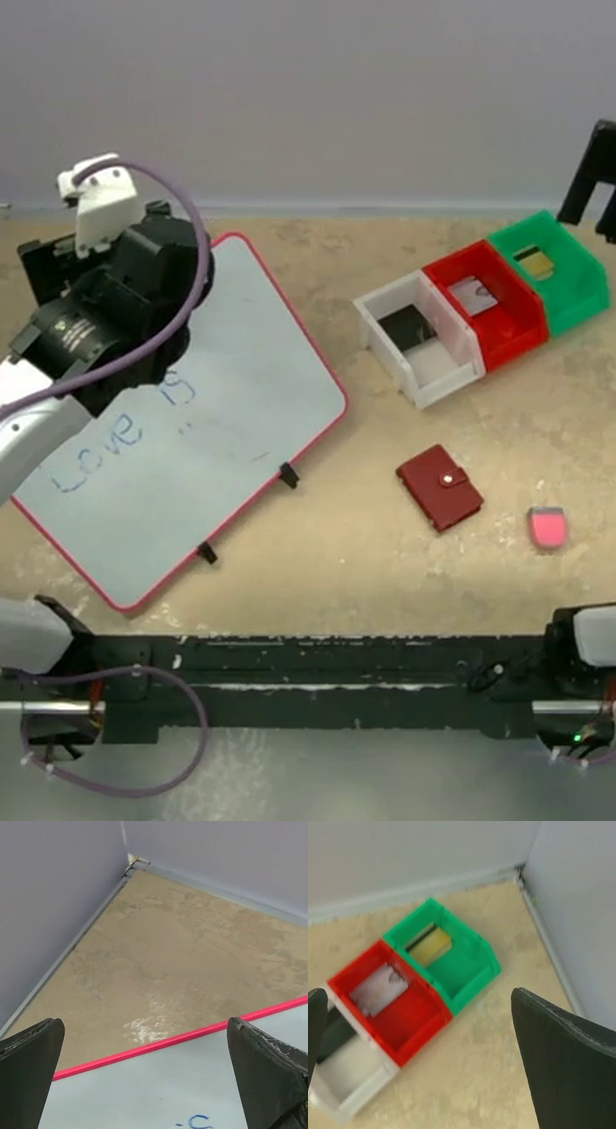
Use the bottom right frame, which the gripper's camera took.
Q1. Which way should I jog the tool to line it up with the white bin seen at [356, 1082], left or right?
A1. left

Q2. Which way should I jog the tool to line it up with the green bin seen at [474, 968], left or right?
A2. right

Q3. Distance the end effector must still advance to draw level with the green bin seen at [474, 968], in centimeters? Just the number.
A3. 27.2

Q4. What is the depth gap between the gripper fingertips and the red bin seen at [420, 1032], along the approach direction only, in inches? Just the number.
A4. 5.6

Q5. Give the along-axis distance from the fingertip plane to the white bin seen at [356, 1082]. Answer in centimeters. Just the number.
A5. 8.4

